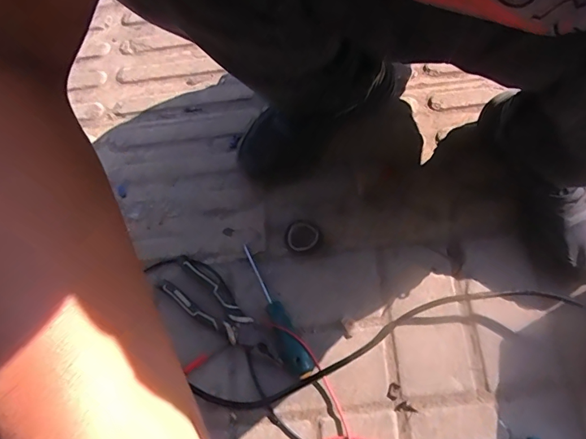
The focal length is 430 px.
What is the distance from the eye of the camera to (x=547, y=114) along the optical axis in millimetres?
405

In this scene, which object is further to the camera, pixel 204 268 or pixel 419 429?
pixel 204 268

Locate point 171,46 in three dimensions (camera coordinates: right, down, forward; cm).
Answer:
(-20.0, -28.8, 73.4)

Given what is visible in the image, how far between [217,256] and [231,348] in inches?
5.06

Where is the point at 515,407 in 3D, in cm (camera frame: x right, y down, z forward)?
(26.0, 22.0, 48.3)

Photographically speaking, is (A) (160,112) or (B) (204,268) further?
(A) (160,112)

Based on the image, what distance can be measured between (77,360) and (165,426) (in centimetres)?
3.5

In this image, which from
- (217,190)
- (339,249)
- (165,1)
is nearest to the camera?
(165,1)

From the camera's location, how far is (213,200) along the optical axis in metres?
0.634

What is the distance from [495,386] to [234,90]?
1.839 ft

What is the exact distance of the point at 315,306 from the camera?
0.557m

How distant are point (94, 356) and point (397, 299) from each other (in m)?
0.450

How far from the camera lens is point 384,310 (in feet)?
1.779

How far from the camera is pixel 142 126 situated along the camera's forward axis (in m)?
0.692

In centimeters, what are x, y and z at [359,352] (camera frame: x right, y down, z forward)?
(8.3, 16.5, 52.7)

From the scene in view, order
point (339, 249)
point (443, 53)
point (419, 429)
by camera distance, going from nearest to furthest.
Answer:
point (443, 53)
point (419, 429)
point (339, 249)

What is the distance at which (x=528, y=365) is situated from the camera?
1.623 feet

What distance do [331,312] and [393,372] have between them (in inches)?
4.10

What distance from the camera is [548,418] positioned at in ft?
1.542

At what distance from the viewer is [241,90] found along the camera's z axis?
2.273 feet

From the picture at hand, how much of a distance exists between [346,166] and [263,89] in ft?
0.742

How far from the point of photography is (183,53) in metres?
0.739

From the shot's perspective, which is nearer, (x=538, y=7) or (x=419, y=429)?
(x=538, y=7)
